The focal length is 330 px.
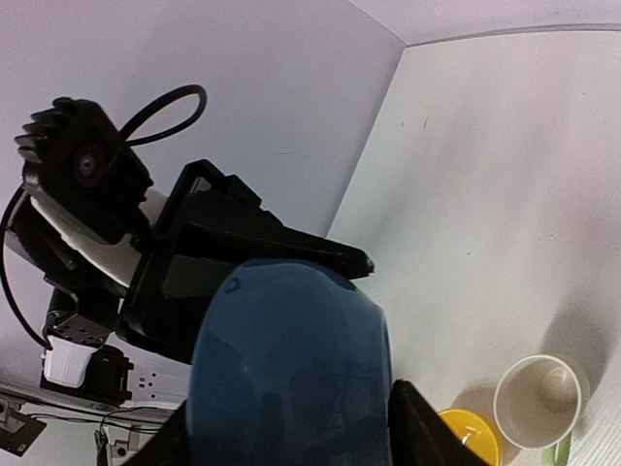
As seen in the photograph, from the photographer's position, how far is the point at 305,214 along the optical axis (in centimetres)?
70.4

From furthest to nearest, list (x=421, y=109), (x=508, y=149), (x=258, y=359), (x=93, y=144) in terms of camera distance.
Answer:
(x=421, y=109), (x=508, y=149), (x=93, y=144), (x=258, y=359)

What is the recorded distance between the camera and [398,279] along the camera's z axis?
1.682 feet

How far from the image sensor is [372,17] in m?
0.624

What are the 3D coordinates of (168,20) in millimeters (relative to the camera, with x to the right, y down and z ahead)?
(-239, -375, 474)

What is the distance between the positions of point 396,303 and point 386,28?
59.2 cm

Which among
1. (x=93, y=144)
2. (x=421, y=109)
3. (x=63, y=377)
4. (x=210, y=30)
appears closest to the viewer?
(x=93, y=144)

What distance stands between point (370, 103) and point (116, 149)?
671 millimetres

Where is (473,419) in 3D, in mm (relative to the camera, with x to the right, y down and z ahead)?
(182, 200, 288)

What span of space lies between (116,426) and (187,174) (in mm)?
896

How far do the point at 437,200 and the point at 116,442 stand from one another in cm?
96.6

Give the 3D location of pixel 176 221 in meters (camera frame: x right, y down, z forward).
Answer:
(-0.059, -0.005, 0.147)

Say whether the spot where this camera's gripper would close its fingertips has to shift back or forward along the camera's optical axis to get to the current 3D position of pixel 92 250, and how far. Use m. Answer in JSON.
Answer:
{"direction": "forward", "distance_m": 0.035}

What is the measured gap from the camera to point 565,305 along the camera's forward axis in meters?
0.280

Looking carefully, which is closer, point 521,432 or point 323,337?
point 323,337

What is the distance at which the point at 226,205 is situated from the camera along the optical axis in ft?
0.467

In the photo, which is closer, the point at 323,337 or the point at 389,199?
the point at 323,337

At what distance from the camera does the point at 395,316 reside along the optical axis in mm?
496

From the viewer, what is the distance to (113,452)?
2.163 feet

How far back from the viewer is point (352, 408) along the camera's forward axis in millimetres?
74

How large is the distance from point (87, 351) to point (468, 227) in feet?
1.608

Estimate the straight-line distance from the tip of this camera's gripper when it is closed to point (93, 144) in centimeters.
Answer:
10.9

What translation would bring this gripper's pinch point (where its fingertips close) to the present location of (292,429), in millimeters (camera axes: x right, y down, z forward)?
(-2, -7, -26)

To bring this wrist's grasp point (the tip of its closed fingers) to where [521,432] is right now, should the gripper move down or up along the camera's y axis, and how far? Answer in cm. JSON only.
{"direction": "down", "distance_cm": 12.3}

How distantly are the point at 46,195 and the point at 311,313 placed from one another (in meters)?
0.090

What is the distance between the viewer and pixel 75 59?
42.6cm

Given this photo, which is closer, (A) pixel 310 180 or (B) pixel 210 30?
(B) pixel 210 30
